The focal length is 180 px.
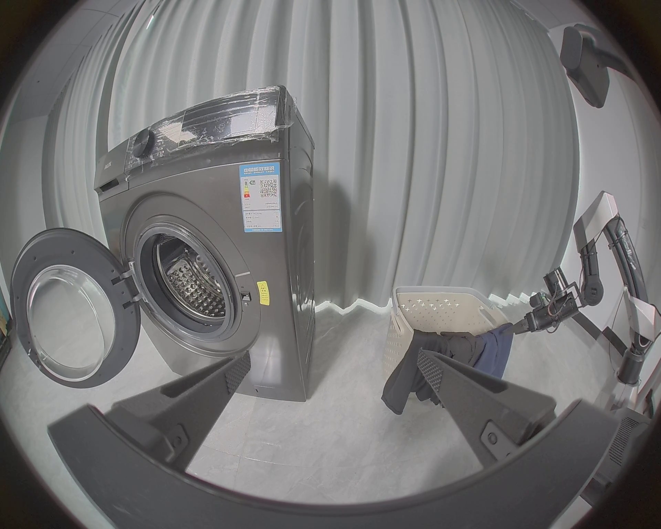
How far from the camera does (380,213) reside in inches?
34.32

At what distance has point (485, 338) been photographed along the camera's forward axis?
15.45 inches

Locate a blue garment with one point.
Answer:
[497, 348]

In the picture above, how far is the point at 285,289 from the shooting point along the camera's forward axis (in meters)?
0.334

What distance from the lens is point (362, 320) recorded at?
98.6 cm

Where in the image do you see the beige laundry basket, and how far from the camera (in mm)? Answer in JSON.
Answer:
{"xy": [444, 307], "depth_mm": 645}

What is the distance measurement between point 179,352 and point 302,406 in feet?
1.540

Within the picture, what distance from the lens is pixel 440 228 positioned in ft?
2.968

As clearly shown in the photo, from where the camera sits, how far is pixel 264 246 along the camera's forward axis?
0.299 metres

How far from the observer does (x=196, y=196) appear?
263mm

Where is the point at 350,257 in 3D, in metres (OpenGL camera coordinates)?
(0.103, 0.034, -0.911)

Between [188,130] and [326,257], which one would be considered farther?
[326,257]

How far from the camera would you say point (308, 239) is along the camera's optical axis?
520mm

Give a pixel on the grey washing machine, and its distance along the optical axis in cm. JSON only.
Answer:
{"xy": [226, 228], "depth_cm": 28.8}

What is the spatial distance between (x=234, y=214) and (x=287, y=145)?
0.470 feet

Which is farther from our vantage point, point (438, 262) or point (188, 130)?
point (438, 262)

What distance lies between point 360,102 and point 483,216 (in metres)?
0.898

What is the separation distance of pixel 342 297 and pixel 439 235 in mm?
665

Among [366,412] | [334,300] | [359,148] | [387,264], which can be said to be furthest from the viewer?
[334,300]

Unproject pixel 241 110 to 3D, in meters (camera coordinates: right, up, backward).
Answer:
(-0.136, 0.236, -0.204)
